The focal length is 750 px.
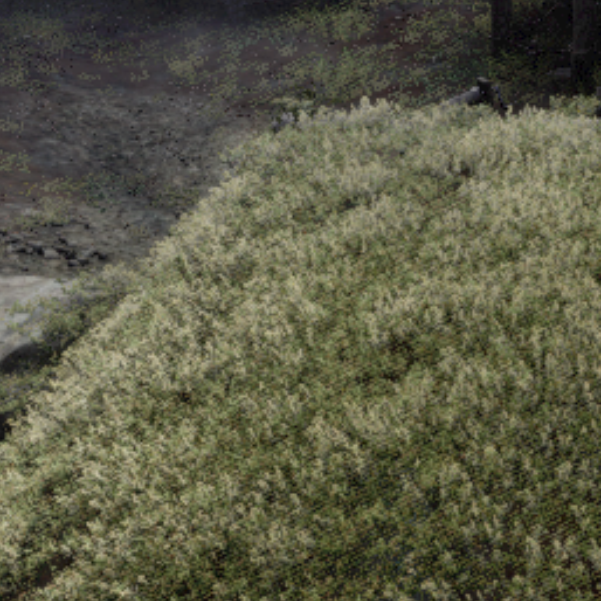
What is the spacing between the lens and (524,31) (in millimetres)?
15750

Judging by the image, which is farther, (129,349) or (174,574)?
(129,349)

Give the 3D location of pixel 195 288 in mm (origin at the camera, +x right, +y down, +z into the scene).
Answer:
(-783, -140, 6408)

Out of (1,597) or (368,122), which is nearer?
(1,597)

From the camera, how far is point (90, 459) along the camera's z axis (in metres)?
5.68

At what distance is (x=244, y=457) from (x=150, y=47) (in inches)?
641

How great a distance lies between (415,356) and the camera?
4.93 meters

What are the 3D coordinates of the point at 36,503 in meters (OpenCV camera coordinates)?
(-1.65, 1.28, 5.77)

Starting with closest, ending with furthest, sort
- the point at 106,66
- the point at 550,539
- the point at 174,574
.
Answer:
the point at 550,539 → the point at 174,574 → the point at 106,66

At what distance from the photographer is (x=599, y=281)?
15.8 ft

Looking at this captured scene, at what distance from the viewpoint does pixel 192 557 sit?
460 centimetres

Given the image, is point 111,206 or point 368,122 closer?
point 368,122

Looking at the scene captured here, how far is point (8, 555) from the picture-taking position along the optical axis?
214 inches

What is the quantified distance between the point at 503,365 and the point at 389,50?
547 inches

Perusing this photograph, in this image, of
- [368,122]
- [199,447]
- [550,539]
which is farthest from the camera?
[368,122]

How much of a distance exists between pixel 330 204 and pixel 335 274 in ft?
3.80

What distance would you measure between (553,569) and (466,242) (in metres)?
2.48

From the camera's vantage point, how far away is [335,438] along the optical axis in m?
4.56

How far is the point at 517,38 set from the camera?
15.8m

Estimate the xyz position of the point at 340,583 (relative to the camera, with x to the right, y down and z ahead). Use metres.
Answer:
(0.25, 1.42, 4.18)

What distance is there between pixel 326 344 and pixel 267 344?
1.44ft

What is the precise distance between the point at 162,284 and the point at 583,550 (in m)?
4.19

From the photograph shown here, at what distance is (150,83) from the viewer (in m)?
17.8
